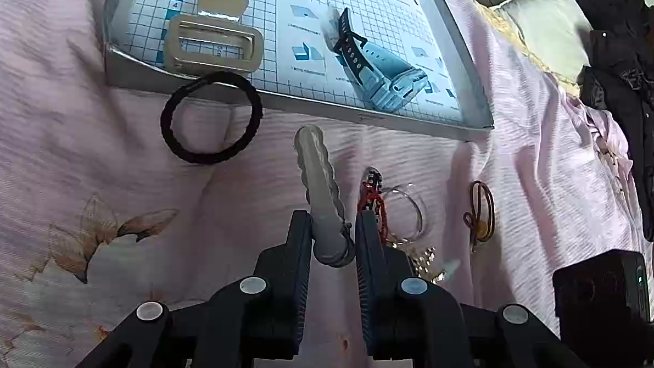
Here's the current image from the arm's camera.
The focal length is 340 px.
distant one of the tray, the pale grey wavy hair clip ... the tray
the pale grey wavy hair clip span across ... 0.5 inches
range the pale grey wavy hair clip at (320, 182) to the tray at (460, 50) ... 12.7 inches
